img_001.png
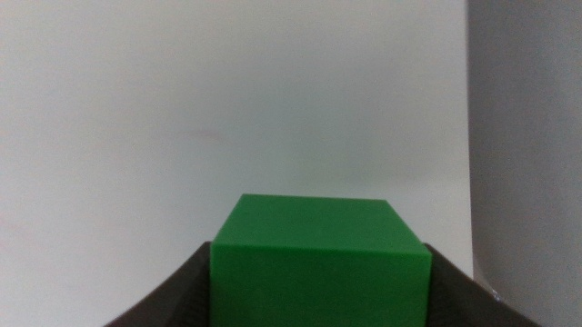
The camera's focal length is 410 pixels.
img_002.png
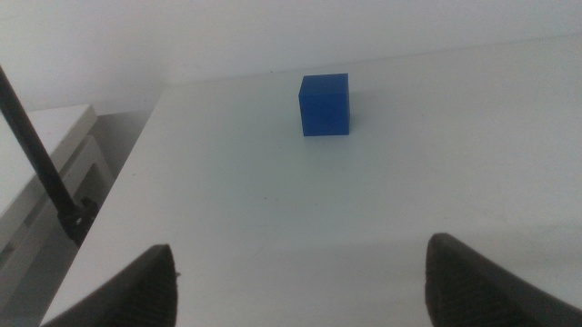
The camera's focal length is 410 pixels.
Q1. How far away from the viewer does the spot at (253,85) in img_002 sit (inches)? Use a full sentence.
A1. The range from the camera to the spot at (253,85) in img_002 is 22.8 inches.

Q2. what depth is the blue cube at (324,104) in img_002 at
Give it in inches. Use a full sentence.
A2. Along the camera's viewing axis, the blue cube at (324,104) in img_002 is 16.1 inches out.

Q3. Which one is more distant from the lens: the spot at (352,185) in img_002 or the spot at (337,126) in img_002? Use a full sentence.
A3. Out of the spot at (352,185) in img_002 and the spot at (337,126) in img_002, the one further from the camera is the spot at (337,126) in img_002.

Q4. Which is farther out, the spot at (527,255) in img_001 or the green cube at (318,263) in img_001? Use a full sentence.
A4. Between the spot at (527,255) in img_001 and the green cube at (318,263) in img_001, the object deeper in the scene is the spot at (527,255) in img_001.

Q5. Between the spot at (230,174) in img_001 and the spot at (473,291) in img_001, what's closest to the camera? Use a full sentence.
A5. Measured from the camera, the closer of the spot at (230,174) in img_001 and the spot at (473,291) in img_001 is the spot at (473,291) in img_001.

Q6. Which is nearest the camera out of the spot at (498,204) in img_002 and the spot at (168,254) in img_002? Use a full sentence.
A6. Comparing the spot at (498,204) in img_002 and the spot at (168,254) in img_002, the smaller distance from the camera belongs to the spot at (168,254) in img_002.

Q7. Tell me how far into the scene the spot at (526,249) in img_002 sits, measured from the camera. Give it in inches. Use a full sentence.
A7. The spot at (526,249) in img_002 lies at roughly 11.1 inches from the camera.

